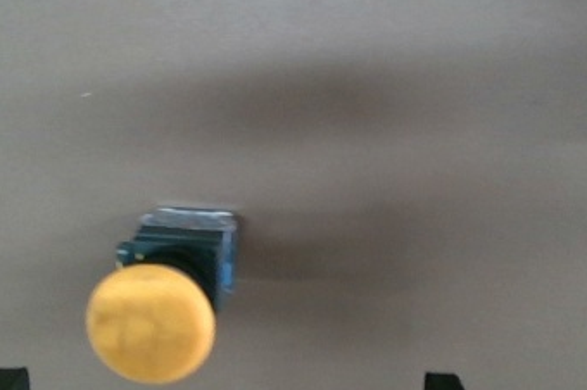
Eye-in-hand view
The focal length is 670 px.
Prompt: The yellow button at (147, 316) width in mm?
Response: 38mm

